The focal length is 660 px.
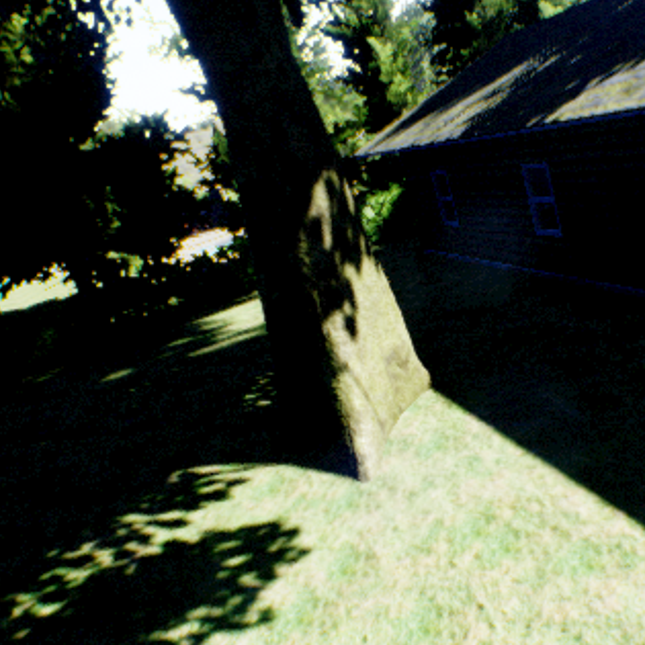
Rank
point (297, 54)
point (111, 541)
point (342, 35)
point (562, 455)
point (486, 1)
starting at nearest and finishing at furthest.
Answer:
point (562, 455) < point (111, 541) < point (297, 54) < point (342, 35) < point (486, 1)

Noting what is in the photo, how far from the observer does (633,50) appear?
10606 mm

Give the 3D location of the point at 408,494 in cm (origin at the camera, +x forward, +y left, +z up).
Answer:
(802, -111, -216)

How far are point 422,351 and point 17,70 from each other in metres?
21.1

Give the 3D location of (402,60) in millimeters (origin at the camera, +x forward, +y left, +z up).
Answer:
(26941, -3453, 10582)

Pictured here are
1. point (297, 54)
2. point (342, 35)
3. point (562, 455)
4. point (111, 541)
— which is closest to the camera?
point (562, 455)

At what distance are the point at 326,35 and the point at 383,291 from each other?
2106 centimetres

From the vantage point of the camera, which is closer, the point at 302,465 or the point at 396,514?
the point at 396,514

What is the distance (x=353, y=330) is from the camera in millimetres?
9545

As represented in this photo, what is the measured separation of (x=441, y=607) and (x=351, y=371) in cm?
397

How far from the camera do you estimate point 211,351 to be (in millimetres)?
18085

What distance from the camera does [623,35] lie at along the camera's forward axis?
11.8 metres

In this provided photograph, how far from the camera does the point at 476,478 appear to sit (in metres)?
7.81

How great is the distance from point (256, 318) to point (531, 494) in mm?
13858

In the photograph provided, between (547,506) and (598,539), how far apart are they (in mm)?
828

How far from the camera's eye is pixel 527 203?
1432 cm

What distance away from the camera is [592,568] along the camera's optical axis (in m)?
5.66

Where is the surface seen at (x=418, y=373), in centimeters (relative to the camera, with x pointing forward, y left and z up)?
(1066, -165, -86)

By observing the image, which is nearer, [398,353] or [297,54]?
[398,353]

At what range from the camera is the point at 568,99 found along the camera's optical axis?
1070 cm

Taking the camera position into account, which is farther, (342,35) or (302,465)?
(342,35)

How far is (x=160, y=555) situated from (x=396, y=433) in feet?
11.6

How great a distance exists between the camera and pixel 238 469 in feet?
34.3
